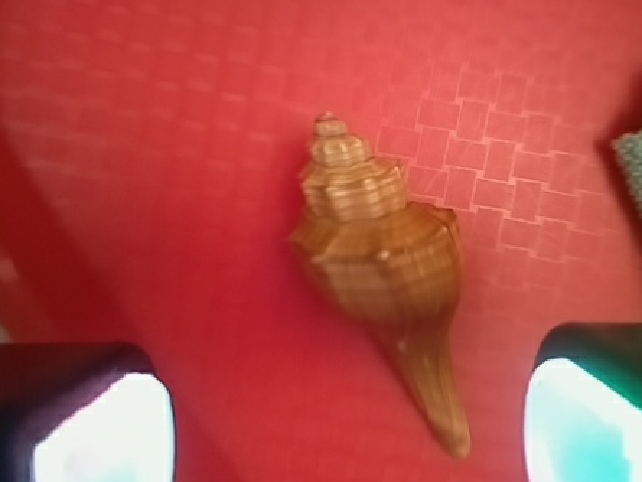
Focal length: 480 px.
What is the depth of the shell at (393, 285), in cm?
10.1
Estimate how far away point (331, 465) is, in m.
0.118
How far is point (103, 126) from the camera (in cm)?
11.4
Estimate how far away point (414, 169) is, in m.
0.116
